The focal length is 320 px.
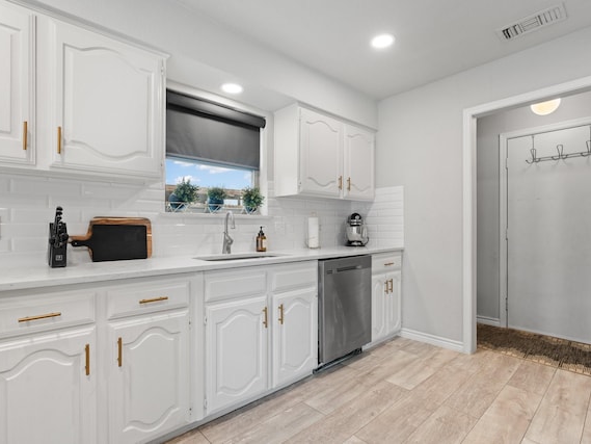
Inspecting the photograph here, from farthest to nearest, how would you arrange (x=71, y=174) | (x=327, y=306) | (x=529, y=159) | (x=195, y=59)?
(x=529, y=159)
(x=327, y=306)
(x=195, y=59)
(x=71, y=174)

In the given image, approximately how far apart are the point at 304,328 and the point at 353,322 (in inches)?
21.6

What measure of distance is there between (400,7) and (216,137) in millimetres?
1595

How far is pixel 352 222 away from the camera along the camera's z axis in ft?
11.3

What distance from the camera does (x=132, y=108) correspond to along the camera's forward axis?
1.81 metres

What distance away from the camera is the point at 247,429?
5.90 ft

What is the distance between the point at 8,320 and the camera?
124 cm

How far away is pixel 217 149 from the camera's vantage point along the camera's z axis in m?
2.66

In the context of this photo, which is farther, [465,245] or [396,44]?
[465,245]

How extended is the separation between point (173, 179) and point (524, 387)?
2.94 metres

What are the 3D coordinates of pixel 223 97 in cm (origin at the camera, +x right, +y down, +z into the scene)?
(-59, -102, 263)

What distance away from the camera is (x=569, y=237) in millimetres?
3182

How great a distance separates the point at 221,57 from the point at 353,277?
6.28ft

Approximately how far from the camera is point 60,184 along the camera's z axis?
1.84 metres

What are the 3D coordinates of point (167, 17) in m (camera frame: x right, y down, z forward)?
(-0.77, -1.23, 1.93)

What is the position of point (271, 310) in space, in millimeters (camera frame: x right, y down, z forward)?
(-157, 582, 2120)

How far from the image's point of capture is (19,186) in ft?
5.61

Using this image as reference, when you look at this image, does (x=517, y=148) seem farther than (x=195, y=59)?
Yes

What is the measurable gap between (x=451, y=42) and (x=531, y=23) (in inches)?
19.5

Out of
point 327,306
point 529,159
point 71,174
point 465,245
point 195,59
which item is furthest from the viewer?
point 529,159

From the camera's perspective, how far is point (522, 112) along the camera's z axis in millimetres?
3473

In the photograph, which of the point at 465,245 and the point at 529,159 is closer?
the point at 465,245

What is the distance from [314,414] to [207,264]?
1116mm
